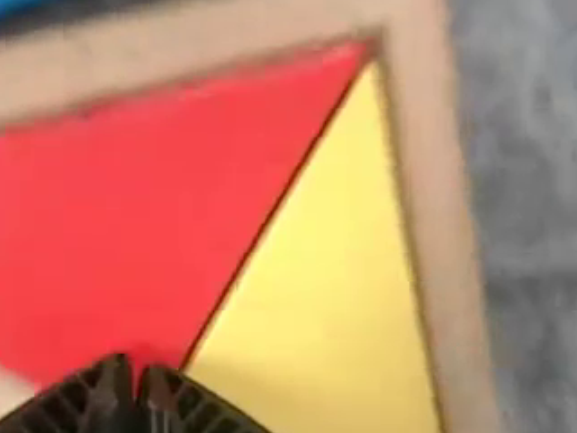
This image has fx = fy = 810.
In this image, the depth of the red triangle located at [54, 224] is roughly 12.7cm.
Judging by eye, the spot at pixel [321, 403] is 14.0cm from the camera.
The distance from the camera to the spot at pixel [325, 253] is 13.8cm.
The camera is separated from the spot at pixel [103, 123] by 12.7cm.
The wooden tray located at [469, 291] has a depth from the camera of 14.6cm.
